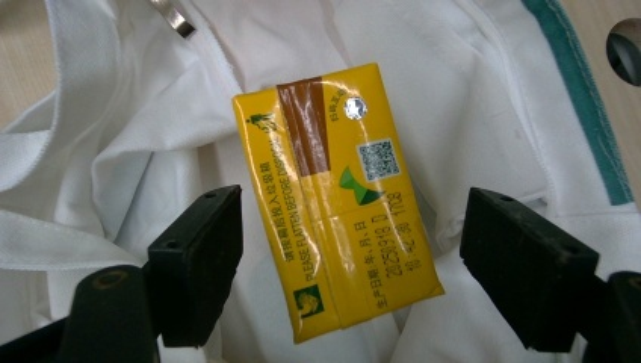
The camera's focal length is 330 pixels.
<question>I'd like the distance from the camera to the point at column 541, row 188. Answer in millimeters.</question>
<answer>Estimated at 136 mm.</answer>
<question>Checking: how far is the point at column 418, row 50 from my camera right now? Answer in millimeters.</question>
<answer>Around 161 mm.</answer>
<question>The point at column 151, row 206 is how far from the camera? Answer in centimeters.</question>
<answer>Approximately 17.8 cm.</answer>
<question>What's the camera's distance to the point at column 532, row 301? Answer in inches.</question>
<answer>I'd estimate 2.8 in.</answer>
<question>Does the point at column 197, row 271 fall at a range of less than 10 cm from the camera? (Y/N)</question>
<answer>Y.</answer>
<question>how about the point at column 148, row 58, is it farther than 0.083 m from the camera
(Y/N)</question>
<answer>Y.</answer>
